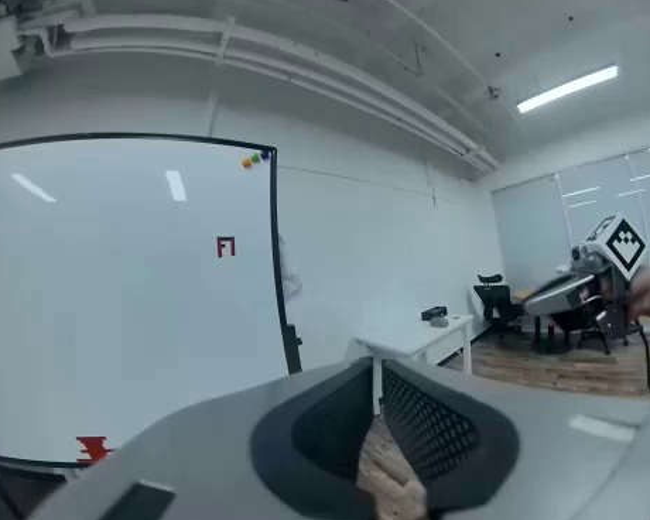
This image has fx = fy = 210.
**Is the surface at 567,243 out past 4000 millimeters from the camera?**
No.

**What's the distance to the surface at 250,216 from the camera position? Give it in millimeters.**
642 millimeters.

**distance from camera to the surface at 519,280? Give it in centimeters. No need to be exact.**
239 centimeters.

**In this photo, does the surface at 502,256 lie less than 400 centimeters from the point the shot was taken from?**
Yes.

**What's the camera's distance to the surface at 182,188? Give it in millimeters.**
559 millimeters.

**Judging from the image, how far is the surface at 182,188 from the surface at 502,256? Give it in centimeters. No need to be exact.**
379 centimeters.

